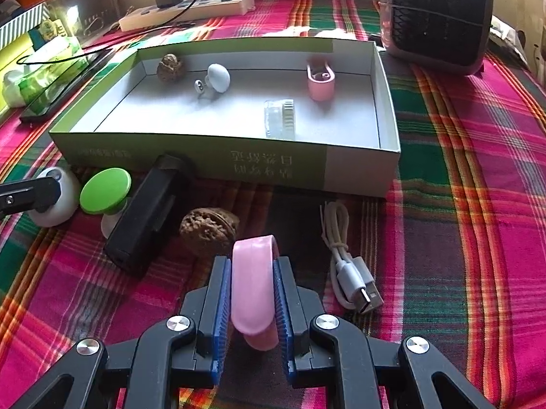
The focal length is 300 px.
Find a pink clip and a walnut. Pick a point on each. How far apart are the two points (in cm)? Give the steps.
Pink clip: pixel (254, 255), depth ≈ 11.7 cm
Walnut: pixel (208, 229), depth ≈ 13.4 cm
Difference across the image ≈ 2.2 cm
Depth difference = 13.4 - 11.7 = 1.7 cm
Distance = sqrt(difference across the image^2 + depth difference^2) = sqrt(2.2^2 + 1.7^2) = 2.8 cm
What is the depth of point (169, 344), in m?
0.069
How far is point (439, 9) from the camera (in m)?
0.193
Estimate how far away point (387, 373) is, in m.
0.062
